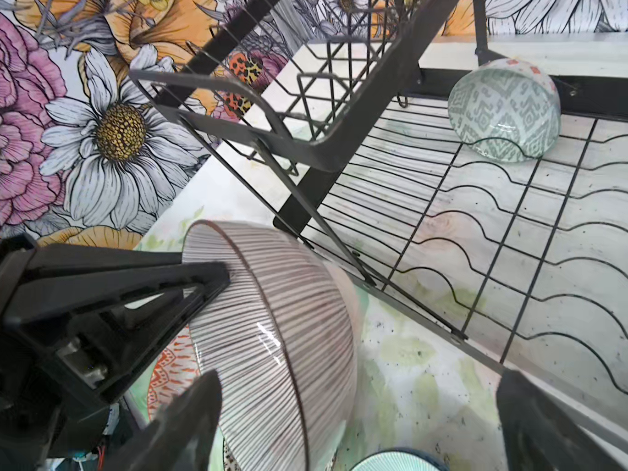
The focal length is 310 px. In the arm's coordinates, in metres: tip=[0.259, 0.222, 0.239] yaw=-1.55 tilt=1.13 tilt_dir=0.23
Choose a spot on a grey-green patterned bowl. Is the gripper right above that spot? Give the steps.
Grey-green patterned bowl: at (504, 102)
Spot straight below the gripper: (459, 425)
Offset right in the image ≈ 0.114 m
Offset up in the image ≈ 0.296 m
Image right, in the arm's axes = (cos(yaw), sin(yaw)) = (cos(-1.55), sin(-1.55)) = (0.021, -1.000)
Image up, in the arm's axes = (-sin(yaw), cos(yaw)) = (1.000, 0.021)
Move = offset right × image right + offset up × image up = 0.114 × (0.021, -1.000) + 0.296 × (1.000, 0.021) = (0.298, -0.108) m
New position = tip + move = (0.259, 0.222) + (0.298, -0.108) = (0.557, 0.114) m
Length of the move = √(0.298² + (-0.108)²) = 0.317 m
Lined up (within 0.02 m)? 0.317 ≥ 0.02, so no
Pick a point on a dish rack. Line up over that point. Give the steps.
Dish rack: at (596, 263)
Spot straight below the gripper: (459, 425)
Offset right in the image ≈ 0.138 m
Offset up in the image ≈ 0.106 m
Image right, in the arm's axes = (cos(yaw), sin(yaw)) = (cos(-1.55), sin(-1.55)) = (0.021, -1.000)
Image up, in the arm's axes = (-sin(yaw), cos(yaw)) = (1.000, 0.021)
Move = offset right × image right + offset up × image up = 0.138 × (0.021, -1.000) + 0.106 × (1.000, 0.021) = (0.109, -0.136) m
New position = tip + move = (0.259, 0.222) + (0.109, -0.136) = (0.368, 0.086) m
Length of the move = √(0.109² + (-0.136)²) = 0.174 m
Lined up before the move (within 0.02 m)? 0.174 ≥ 0.02, so no
